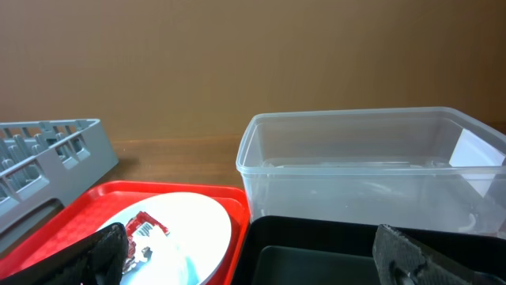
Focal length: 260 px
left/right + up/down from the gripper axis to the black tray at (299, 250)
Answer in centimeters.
Right: 5.8 centimeters / down: 17.6 centimeters.
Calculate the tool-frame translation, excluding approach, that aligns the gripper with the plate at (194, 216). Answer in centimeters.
Left: 8.3 centimeters / down: 18.1 centimeters.
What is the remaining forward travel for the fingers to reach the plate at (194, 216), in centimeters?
22.0 centimeters.
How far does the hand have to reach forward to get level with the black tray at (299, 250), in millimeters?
155 millimeters.
